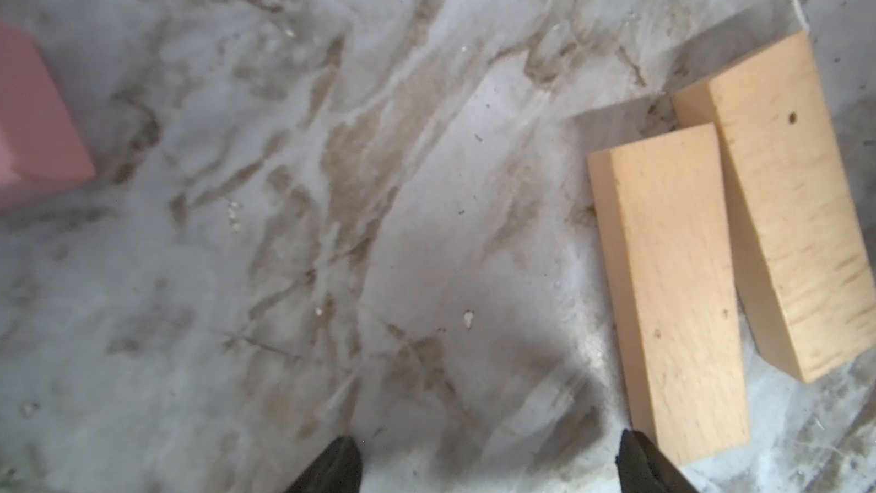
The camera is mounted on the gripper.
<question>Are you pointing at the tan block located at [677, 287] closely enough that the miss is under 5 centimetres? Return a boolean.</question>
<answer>False</answer>
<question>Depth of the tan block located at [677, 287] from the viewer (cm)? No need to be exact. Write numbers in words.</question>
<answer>Nine centimetres</answer>
